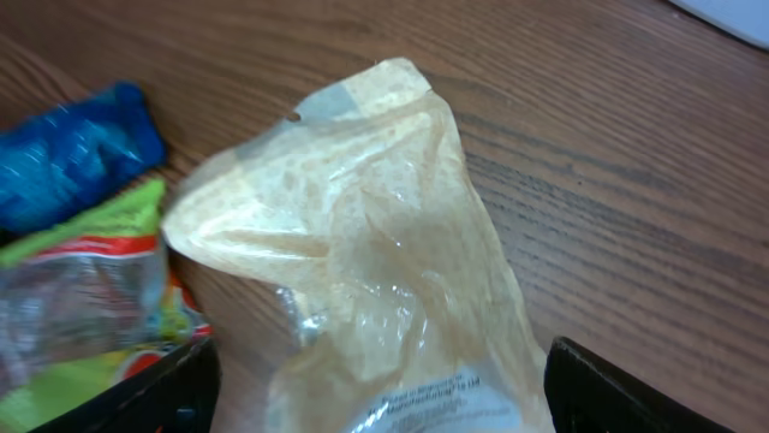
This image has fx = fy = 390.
**Would you say the blue packet is less than 4.5 inches from the gripper's fingertips? Return a boolean.**
false

**Does the hand's line of travel pass the snack bag at pixel column 332, row 211 at a distance of 0.37 inches or less? Return a boolean.**
false

**how far forward must the claw go to be level with the snack bag at pixel column 332, row 211
I need it in inches. Just the number.**
3.5

